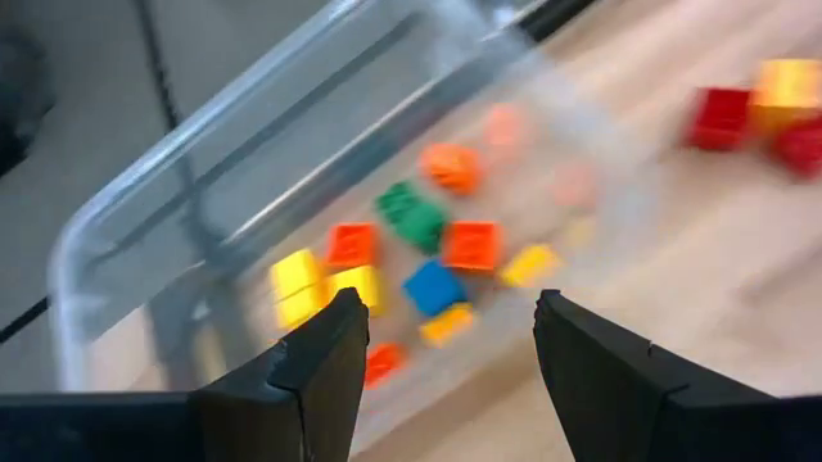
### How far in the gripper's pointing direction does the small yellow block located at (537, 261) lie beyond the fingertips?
0.134 metres

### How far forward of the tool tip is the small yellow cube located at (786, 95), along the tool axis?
0.150 metres

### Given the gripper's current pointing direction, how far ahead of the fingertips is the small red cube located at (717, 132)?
0.159 metres

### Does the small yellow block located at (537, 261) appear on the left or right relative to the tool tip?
Right

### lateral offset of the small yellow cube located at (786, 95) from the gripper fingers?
0.200 metres to the right

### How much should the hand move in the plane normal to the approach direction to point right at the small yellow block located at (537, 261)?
0.063 metres to the right and 0.045 metres down

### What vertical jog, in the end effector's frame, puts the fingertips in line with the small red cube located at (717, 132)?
0.029 metres up

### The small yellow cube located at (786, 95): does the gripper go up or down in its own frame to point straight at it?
Up

